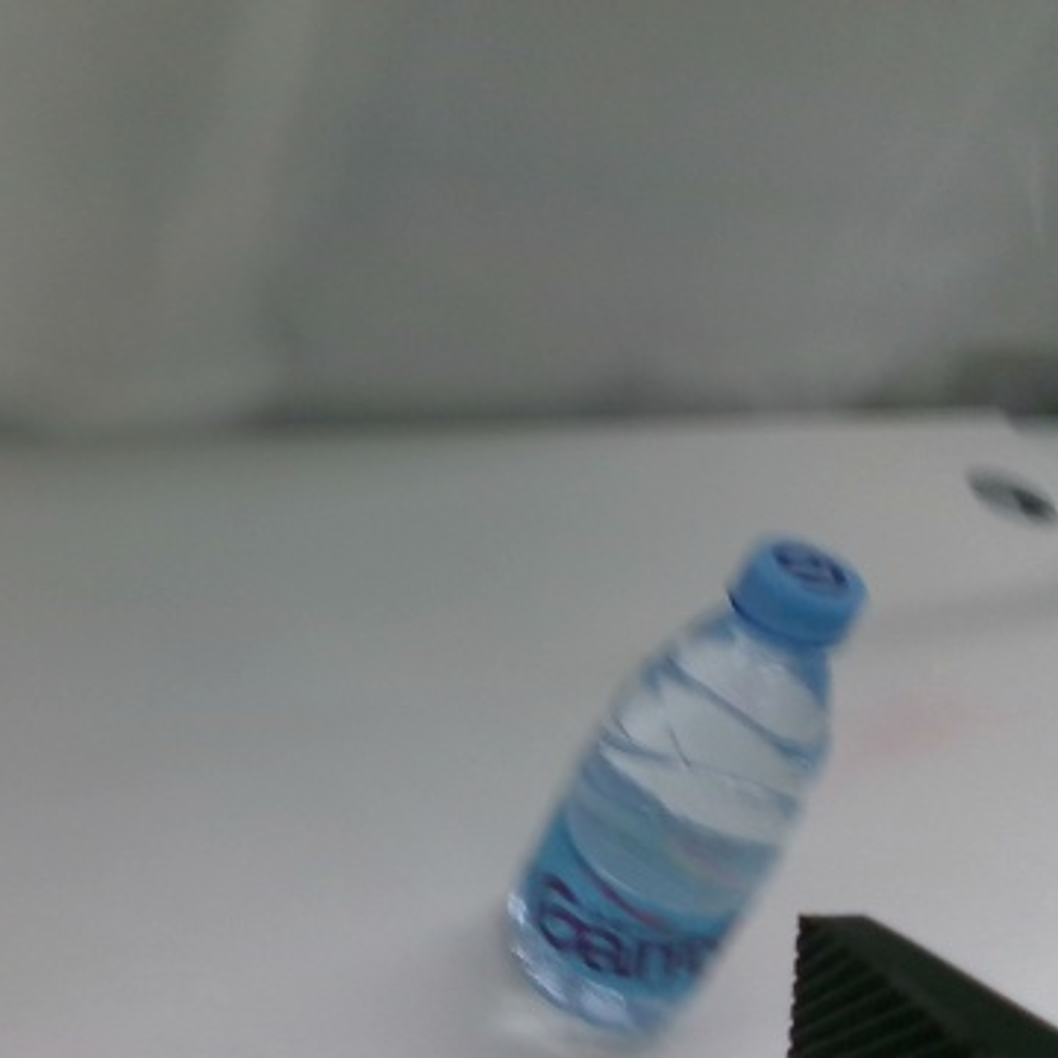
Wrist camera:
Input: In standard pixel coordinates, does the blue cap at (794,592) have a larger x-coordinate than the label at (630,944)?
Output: Yes
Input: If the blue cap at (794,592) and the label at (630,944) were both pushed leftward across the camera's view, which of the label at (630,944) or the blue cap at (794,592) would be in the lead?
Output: The label
